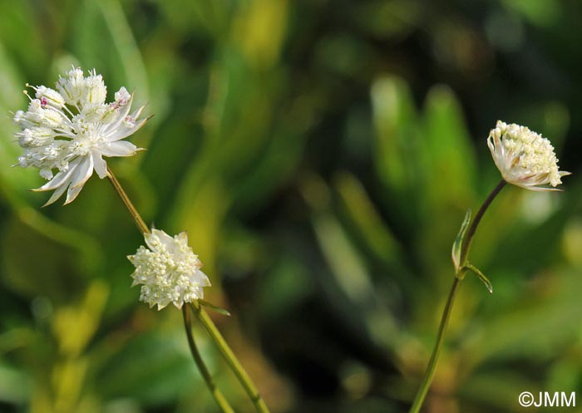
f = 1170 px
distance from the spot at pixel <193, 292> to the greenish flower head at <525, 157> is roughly 4.9 cm
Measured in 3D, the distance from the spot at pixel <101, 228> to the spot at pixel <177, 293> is 9.0 cm.
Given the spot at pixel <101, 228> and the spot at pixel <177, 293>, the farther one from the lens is the spot at pixel <101, 228>.
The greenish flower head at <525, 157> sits 16.1 cm from the camera.
